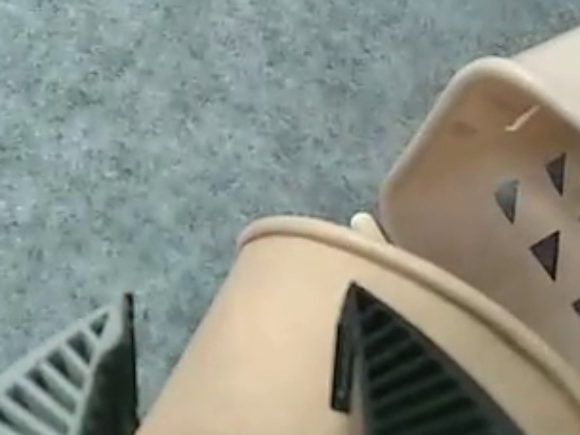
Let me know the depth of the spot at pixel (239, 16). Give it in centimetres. Roughly 21.4 cm from the viewpoint.
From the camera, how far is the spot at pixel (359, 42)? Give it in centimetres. Its depth is about 21.5 cm.
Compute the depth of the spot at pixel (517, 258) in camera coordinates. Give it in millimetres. Maybe 194 mm.
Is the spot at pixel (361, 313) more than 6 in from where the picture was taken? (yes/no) no
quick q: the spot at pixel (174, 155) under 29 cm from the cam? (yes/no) yes
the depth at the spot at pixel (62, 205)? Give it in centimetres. Approximately 19.0 cm.
